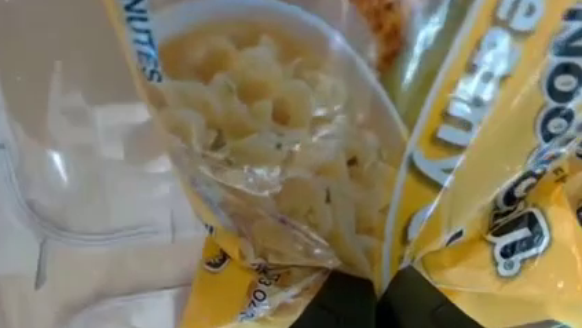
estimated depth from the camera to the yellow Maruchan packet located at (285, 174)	9.6 centimeters.
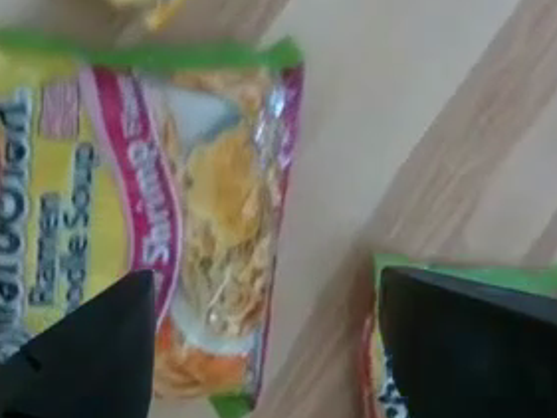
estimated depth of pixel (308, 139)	26.6 centimeters.
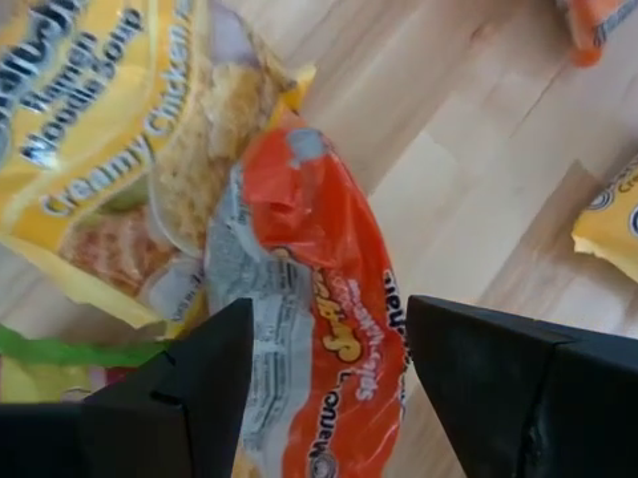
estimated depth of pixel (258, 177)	13.6 centimeters.
